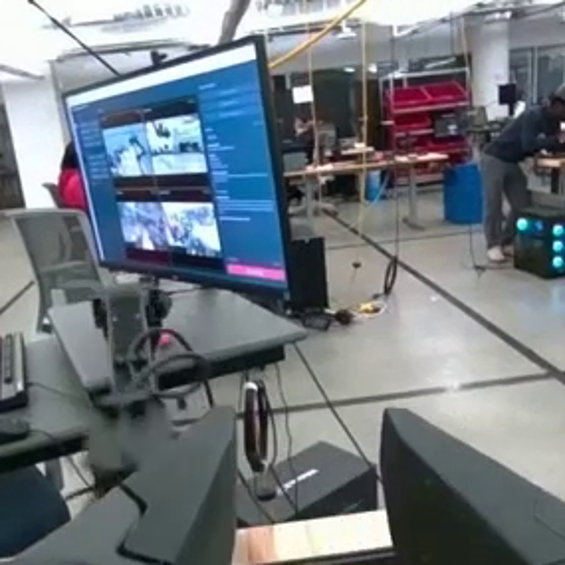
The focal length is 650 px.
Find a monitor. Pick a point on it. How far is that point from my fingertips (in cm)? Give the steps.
Where the fingertips would meet: pixel (310, 432), depth: about 10.9 cm
Monitor: pixel (175, 141), depth: about 119.5 cm
Forward = object depth - fingertip depth = 119.5 - 10.9 = 108.6 cm
Right of the fingertips: about -14.5 cm
Down from the fingertips: about -35.5 cm
Total distance = sqrt(forward^2 + right^2 + down^2) = sqrt(108.6^2 + (-14.5)^2 + (-35.5)^2) = 115.2 cm
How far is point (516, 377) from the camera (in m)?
3.262
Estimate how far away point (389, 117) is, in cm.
575.9
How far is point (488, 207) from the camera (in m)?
5.264
